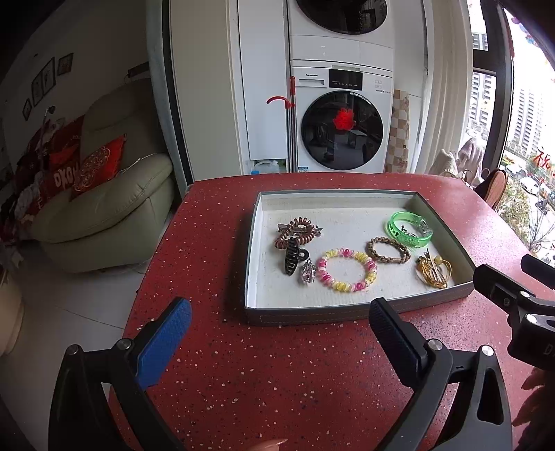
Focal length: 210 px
Farther one, the spot at (x=425, y=212) or the spot at (x=157, y=179)?
A. the spot at (x=157, y=179)
B. the spot at (x=425, y=212)
=> A
Farther one, the spot at (x=165, y=346) or the spot at (x=125, y=220)?
A. the spot at (x=165, y=346)
B. the spot at (x=125, y=220)
=> B
Farther one, the spot at (x=266, y=254) or the spot at (x=307, y=62)?
A. the spot at (x=266, y=254)
B. the spot at (x=307, y=62)
=> B
